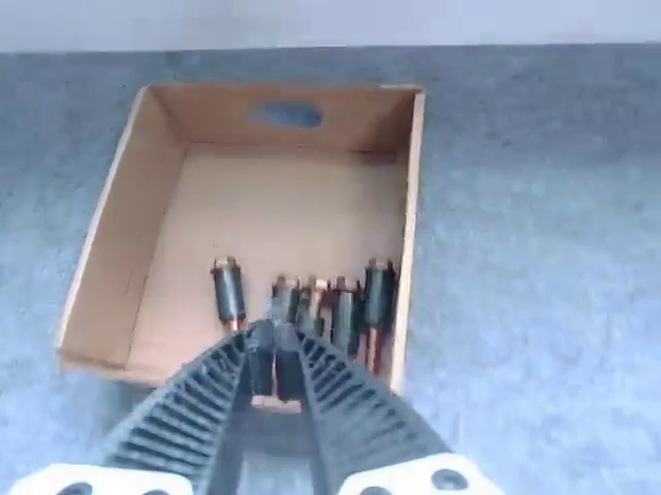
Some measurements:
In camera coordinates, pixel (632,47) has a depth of 34.1 cm.
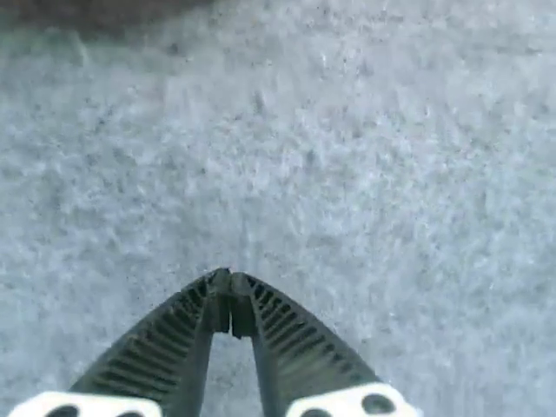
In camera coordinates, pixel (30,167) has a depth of 14.2 cm.
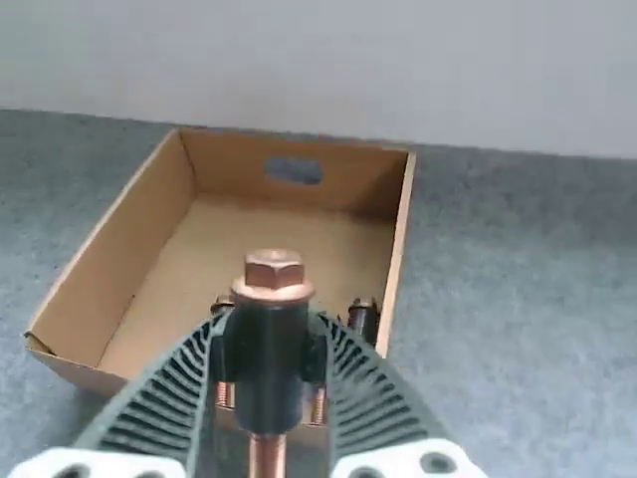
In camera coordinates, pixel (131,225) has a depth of 30.5 cm.
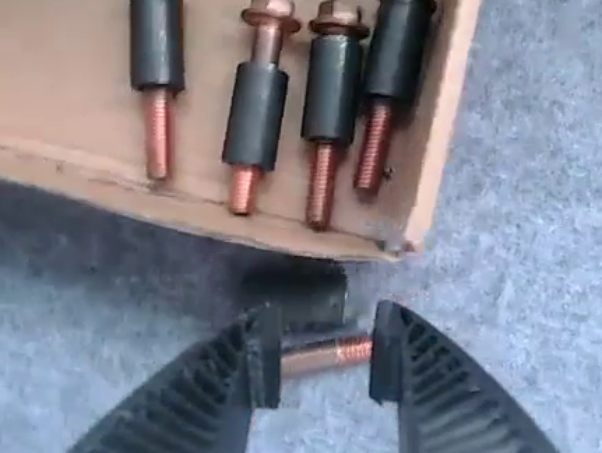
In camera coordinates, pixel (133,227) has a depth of 22.3 cm.
